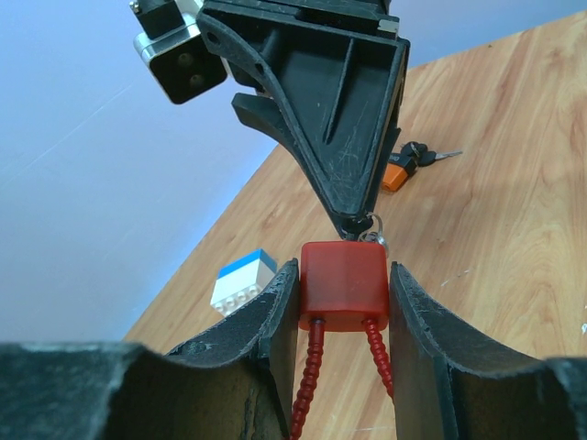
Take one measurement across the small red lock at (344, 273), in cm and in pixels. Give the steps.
Actual span: about 3.4 cm
Endpoints: (344, 241), (344, 331)
Span in the image = 331 - 241 = 90 px
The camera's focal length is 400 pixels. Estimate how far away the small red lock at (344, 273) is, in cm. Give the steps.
Distance from the camera = focal length * actual span / span in the image = 400 * 3.4 / 90 = 15.1 cm
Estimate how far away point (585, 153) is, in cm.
35.0
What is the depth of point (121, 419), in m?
0.033
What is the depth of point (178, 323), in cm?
51.1
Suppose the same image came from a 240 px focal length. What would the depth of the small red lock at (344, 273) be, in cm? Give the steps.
Distance from the camera = focal length * actual span / span in the image = 240 * 3.4 / 90 = 9.1 cm
